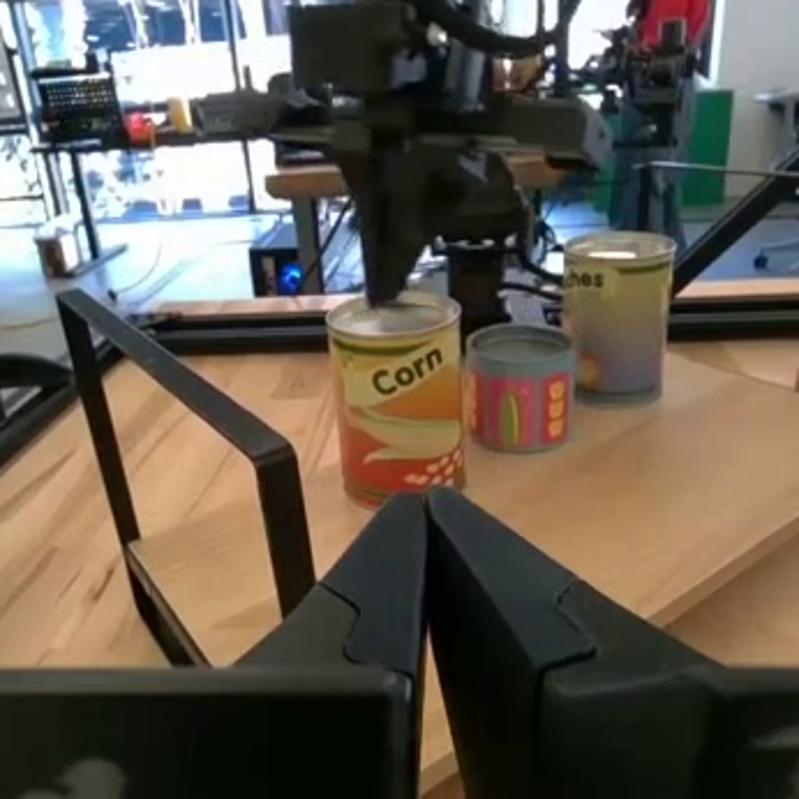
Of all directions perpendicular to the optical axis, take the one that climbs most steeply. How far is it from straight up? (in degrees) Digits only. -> 26
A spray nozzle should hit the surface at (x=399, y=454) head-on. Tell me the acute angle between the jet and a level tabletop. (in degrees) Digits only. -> 6
